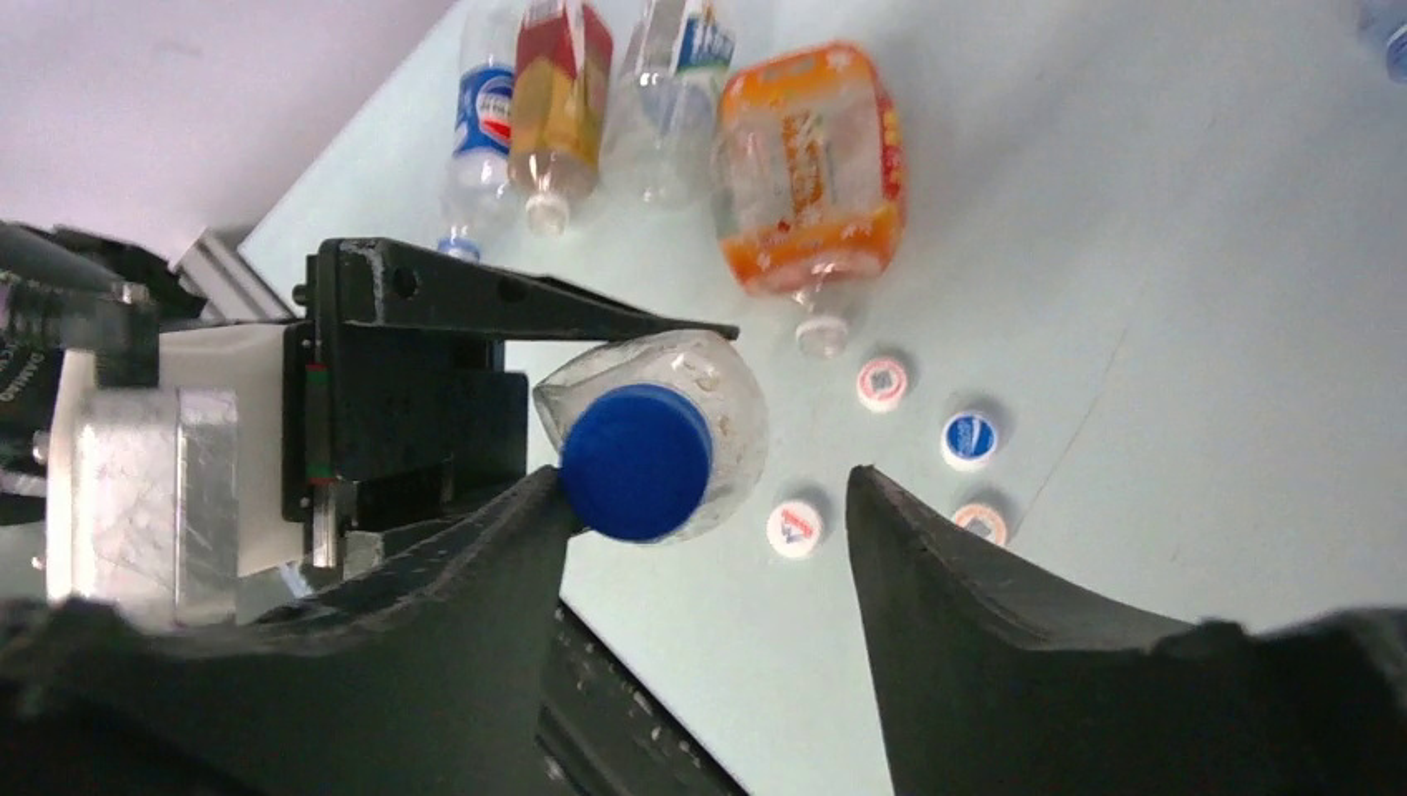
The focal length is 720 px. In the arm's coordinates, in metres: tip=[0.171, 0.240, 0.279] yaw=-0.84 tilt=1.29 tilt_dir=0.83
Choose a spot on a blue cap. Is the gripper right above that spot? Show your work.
Blue cap: pixel (637, 448)
Going straight down, the gripper lands at: (706, 484)
Gap right in the picture ≈ -0.006 m
Gap up in the picture ≈ 0.003 m
Picture right, in the arm's axes = (cos(yaw), sin(yaw)) = (cos(-0.84), sin(-0.84)) = (0.667, -0.745)
Picture up, in the arm's axes = (-sin(yaw), cos(yaw)) = (0.745, 0.667)
Move = gap right × picture right + gap up × picture up = -0.006 × (0.667, -0.745) + 0.003 × (0.745, 0.667) = (-0.002, 0.006) m
Target = tip + move = (0.171, 0.240) + (-0.002, 0.006) = (0.169, 0.246) m
Length of the move = √((-0.002)² + 0.006²) = 0.006 m
Lined up (within 0.02 m)? 0.006 < 0.02, so yes
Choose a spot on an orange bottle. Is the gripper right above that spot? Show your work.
Orange bottle: pixel (808, 191)
Going straight down, the gripper lands at: (706, 484)
Gap right in the picture ≈ -0.013 m (as if seen from straight overhead; perspective puts the point's pixel right of the landing spot)
Gap up in the picture ≈ 0.246 m
Picture right, in the arm's axes = (cos(yaw), sin(yaw)) = (cos(-0.84), sin(-0.84)) = (0.667, -0.745)
Picture up, in the arm's axes = (-sin(yaw), cos(yaw)) = (0.745, 0.667)
Move = gap right × picture right + gap up × picture up = -0.013 × (0.667, -0.745) + 0.246 × (0.745, 0.667) = (0.175, 0.174) m
Target = tip + move = (0.171, 0.240) + (0.175, 0.174) = (0.346, 0.414) m
Length of the move = √(0.175² + 0.174²) = 0.247 m
Lined up (within 0.02 m)? 0.247 ≥ 0.02, so no
